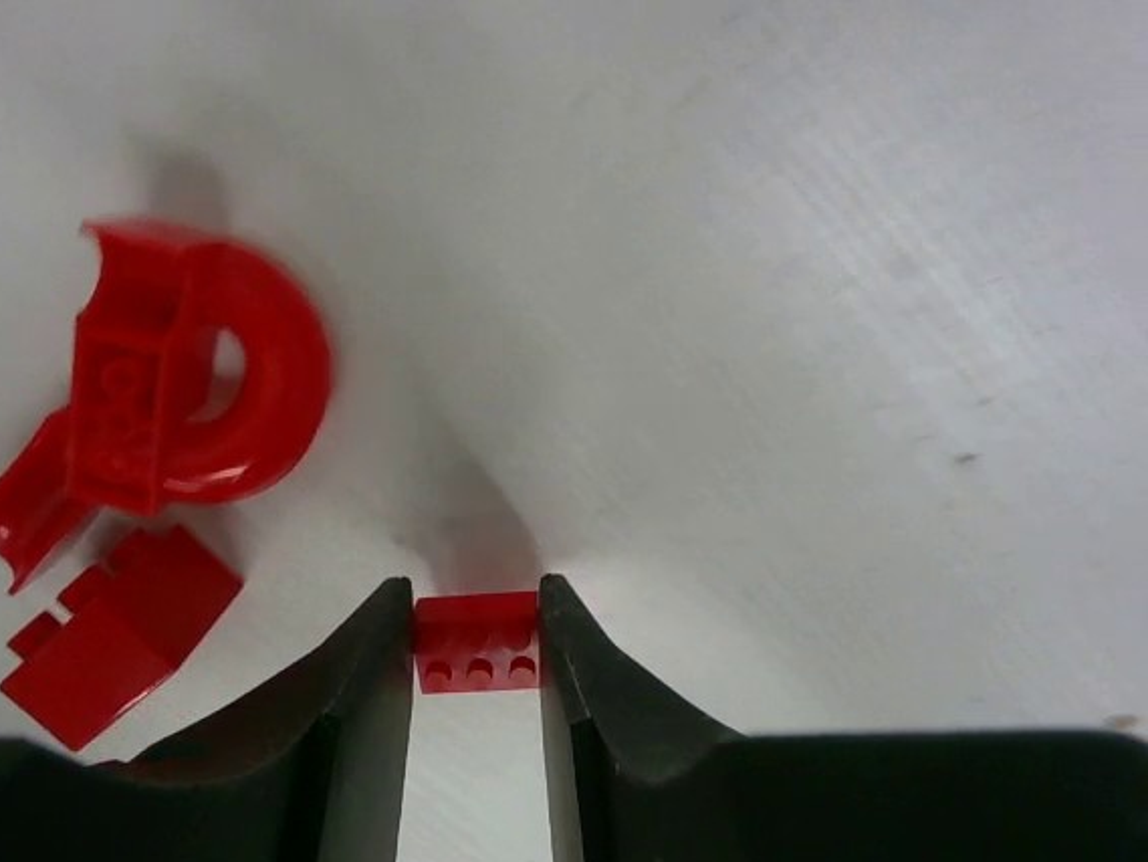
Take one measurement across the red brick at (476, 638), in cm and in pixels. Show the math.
Actual span ≈ 1.7 cm
Edges: (474, 594), (479, 691)
Span in the image = sqrt((479 - 474)^2 + (691 - 594)^2) = 97 px
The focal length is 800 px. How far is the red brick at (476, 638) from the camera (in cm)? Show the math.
Distance from the camera = focal length * actual span / span in the image = 800 * 1.7 / 97 = 14.0 cm
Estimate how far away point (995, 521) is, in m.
0.147
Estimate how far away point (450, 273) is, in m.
0.138
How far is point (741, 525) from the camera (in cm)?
15.2
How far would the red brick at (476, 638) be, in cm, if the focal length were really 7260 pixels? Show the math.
Distance from the camera = focal length * actual span / span in the image = 7260 * 1.7 / 97 = 127.2 cm
